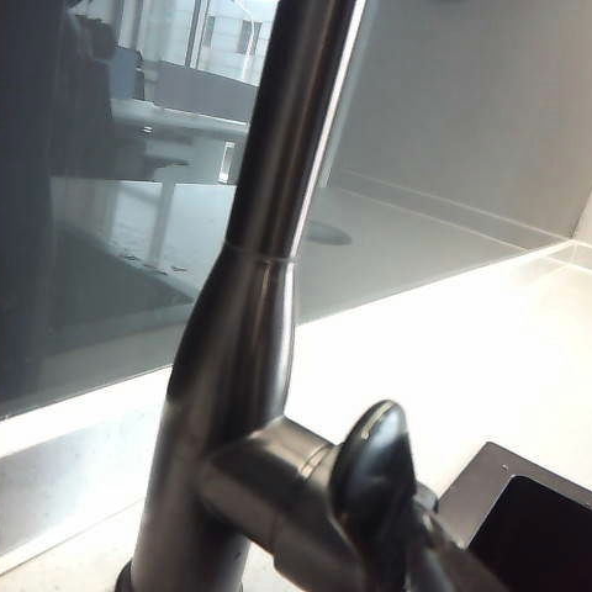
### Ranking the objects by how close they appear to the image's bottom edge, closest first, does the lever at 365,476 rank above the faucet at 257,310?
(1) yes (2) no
(1) yes

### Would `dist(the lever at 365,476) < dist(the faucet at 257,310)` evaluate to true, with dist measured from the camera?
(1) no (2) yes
(2) yes

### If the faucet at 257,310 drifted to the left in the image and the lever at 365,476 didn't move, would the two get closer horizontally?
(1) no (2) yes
(1) no

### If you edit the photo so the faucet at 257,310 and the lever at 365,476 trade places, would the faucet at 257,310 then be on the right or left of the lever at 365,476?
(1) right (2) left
(1) right

